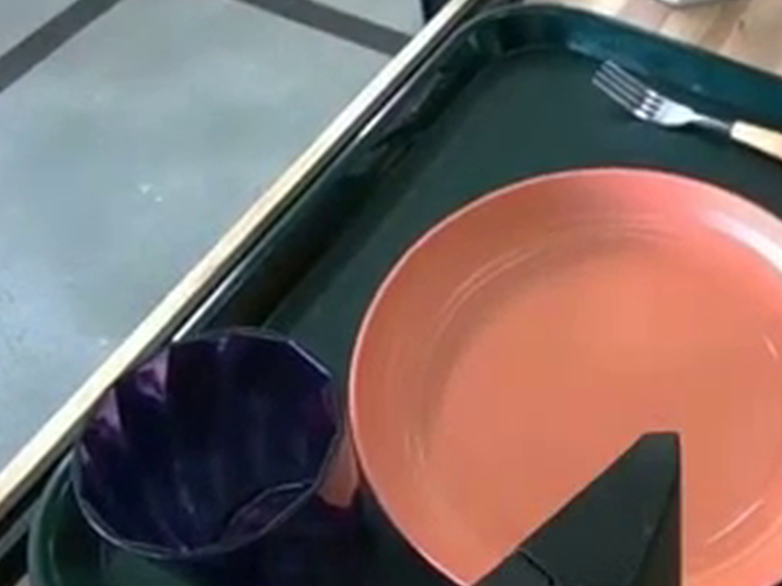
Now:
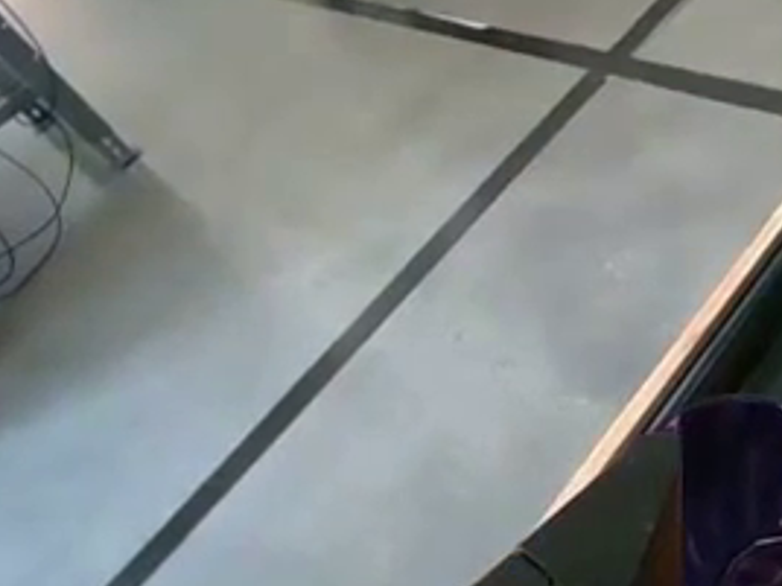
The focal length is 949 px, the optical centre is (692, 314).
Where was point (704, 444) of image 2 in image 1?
[203, 384]
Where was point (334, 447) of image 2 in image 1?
out of view
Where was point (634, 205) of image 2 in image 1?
[181, 122]
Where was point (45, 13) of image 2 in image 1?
out of view
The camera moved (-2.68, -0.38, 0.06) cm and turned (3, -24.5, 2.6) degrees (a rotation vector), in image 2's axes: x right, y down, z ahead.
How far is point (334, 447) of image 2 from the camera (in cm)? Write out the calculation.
Same point in image 1: out of view, so can't triangulate
Depth by eye ≈ 179.0 cm
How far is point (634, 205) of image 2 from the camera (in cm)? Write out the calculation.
Same point in image 1: (181, 122)
Lens distortion: small
Corrected for the turn = (181, 122) rotated by (-3, 24.5, -2.6) degrees = (625, 205)
Shift in x = 625 - 634 = -9 px, too small to triangulate
Depth by eye ≈ 196.6 cm
